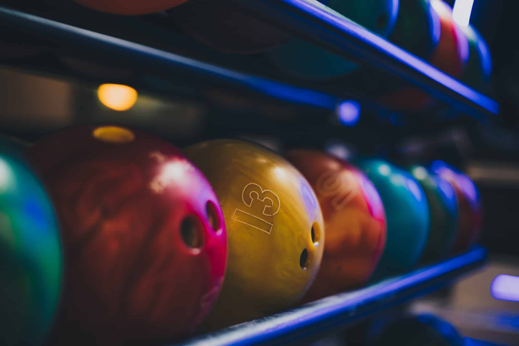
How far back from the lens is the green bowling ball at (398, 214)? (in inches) 49.6 in
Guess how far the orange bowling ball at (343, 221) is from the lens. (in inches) 42.6 in
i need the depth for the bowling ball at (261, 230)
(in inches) 36.3 in
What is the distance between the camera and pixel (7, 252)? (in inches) 25.9 in
